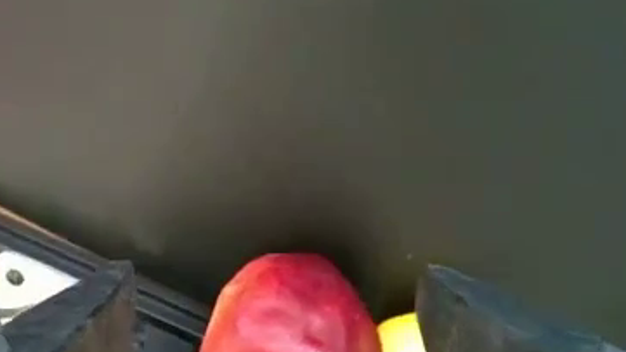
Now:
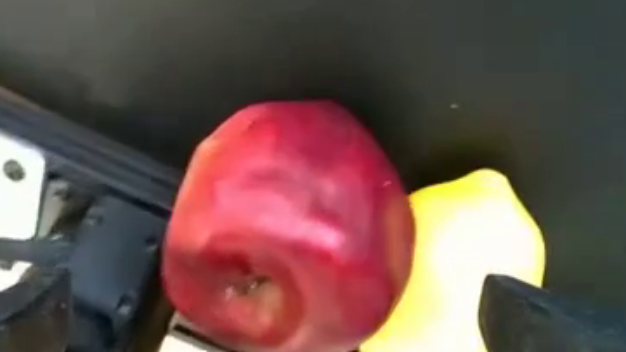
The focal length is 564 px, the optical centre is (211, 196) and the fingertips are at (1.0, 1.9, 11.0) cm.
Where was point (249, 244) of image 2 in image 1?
out of view
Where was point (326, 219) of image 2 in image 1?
[316, 344]
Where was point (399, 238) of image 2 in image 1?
out of view
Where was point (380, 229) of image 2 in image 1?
[354, 351]
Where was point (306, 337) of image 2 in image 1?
out of view
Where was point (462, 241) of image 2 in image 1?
out of view
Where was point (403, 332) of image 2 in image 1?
out of view
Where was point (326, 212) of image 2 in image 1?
[316, 339]
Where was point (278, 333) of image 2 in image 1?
out of view
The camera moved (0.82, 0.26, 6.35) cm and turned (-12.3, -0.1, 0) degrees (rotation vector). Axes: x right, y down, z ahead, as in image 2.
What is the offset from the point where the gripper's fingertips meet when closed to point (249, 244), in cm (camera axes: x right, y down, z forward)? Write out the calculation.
In image 1: out of view, so can't triangulate
Depth ≈ 13.2 cm
Right of the camera = (x - centre x) * depth / focal length = (249 - 211) * 13.2 / 564 = 0.9 cm
Down from the camera = (y - centre y) * depth / focal length = (244 - 196) * 13.2 / 564 = 1.1 cm
Offset = (right, down, depth) - fingertips = (0.9, 1.1, 13.2) - (1.0, 1.9, 11.0) = (-0.1, -0.8, 2.2) cm
Would the fingertips close on that exact spot? no
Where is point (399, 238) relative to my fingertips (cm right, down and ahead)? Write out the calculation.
In image 1: out of view, so can't triangulate
Depth ≈ 14.0 cm
Right of the camera = (x - centre x) * depth / focal length = (399 - 211) * 14.0 / 564 = 4.7 cm
Down from the camera = (y - centre y) * depth / focal length = (238 - 196) * 14.0 / 564 = 1.0 cm
Offset = (right, down, depth) - fingertips = (4.7, 1.0, 14.0) - (1.0, 1.9, 11.0) = (3.7, -0.9, 3.0) cm
Would the fingertips close on that exact spot? no
